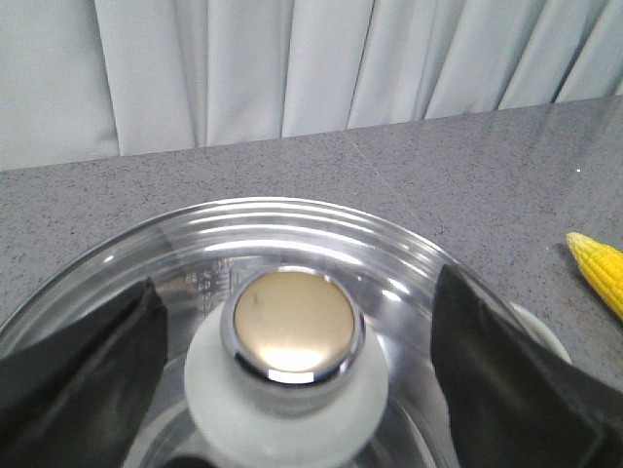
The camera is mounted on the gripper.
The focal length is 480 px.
In this image, which is closer: point (274, 80) or point (47, 80)? Point (47, 80).
distance from point (262, 447) to point (118, 333)? 0.079 m.
Please verify whether the lens is less than 1 m from point (580, 198). Yes.
i need the depth for point (262, 447) 0.145 m.
